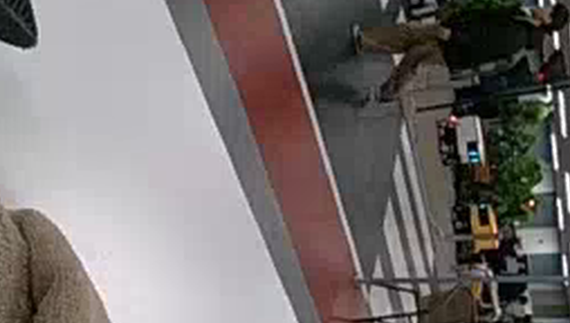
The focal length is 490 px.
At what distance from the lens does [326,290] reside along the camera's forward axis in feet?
10.117

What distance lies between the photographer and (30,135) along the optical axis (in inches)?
9.22

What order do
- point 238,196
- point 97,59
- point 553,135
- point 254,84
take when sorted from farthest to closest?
point 553,135
point 254,84
point 238,196
point 97,59

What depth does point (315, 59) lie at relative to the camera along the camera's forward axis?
11.196 ft

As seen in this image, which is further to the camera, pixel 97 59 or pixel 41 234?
pixel 97 59

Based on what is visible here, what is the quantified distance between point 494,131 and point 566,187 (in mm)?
1415

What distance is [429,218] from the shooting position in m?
6.574

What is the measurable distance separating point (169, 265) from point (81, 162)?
100mm

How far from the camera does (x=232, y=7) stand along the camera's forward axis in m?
2.460

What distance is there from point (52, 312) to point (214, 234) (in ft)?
0.926

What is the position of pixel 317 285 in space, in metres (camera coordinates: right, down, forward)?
(0.189, 0.757, 2.978)

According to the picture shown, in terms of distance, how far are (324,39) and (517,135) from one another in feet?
19.510

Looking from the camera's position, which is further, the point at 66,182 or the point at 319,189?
the point at 319,189

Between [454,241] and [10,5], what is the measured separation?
810.8 centimetres

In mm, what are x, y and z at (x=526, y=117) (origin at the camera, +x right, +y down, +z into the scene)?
(3926, -715, 8455)

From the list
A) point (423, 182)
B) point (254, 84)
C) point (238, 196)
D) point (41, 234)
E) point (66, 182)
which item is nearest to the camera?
point (41, 234)

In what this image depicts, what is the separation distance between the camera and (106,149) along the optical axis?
0.932ft

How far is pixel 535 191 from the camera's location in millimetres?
8495

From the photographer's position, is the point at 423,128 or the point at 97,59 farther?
the point at 423,128

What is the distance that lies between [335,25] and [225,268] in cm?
381.2

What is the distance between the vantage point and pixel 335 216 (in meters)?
3.354

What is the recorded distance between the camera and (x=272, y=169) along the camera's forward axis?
2.716 meters

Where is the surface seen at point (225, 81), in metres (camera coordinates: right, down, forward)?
(-0.292, -0.384, 2.336)
